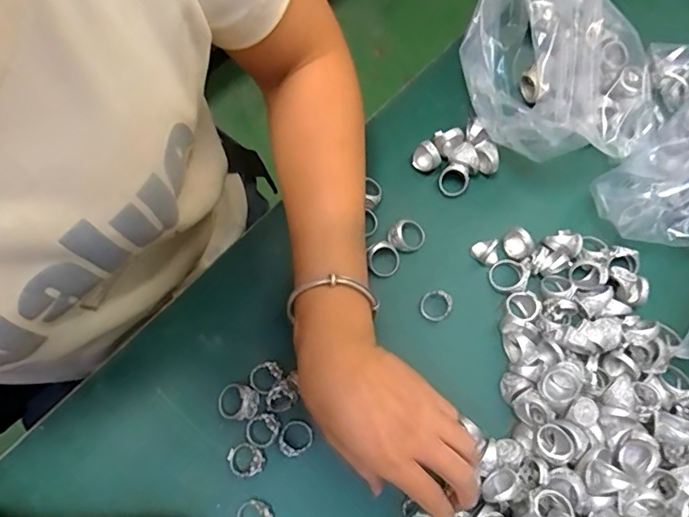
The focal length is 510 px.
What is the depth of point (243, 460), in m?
0.346
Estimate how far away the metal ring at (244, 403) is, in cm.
36.3
